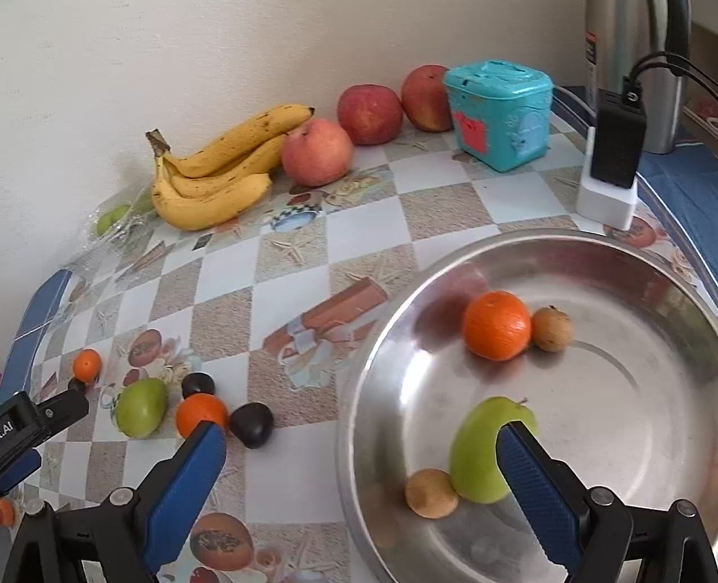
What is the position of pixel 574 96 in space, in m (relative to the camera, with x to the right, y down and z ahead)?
(0.261, -0.248, 0.313)

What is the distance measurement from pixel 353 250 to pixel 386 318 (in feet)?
0.32

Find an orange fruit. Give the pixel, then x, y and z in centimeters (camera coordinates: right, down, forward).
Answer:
[496, 326], at (7.2, 1.7, 16.9)

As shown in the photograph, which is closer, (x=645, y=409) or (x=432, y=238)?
(x=645, y=409)

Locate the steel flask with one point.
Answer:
[635,37]

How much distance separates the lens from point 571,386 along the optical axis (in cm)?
16.4

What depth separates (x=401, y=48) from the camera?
0.35 m

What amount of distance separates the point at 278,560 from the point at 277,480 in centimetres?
5.1

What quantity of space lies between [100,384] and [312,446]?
267 millimetres

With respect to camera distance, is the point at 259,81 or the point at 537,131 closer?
the point at 537,131

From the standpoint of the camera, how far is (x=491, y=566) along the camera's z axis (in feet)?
0.39

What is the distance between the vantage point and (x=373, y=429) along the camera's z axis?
0.17 m

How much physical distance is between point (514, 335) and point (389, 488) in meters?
0.10

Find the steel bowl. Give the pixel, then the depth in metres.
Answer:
[641,291], 0.163 metres

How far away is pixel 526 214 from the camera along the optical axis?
24.7cm

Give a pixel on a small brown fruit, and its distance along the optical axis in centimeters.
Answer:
(551, 327), 16.7 centimeters

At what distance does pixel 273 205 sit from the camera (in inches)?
13.92

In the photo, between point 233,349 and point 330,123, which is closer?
point 233,349

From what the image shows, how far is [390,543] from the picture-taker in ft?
0.41

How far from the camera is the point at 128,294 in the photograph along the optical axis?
0.35 meters

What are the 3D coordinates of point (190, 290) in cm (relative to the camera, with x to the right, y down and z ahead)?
(-16.4, -0.4, 30.7)
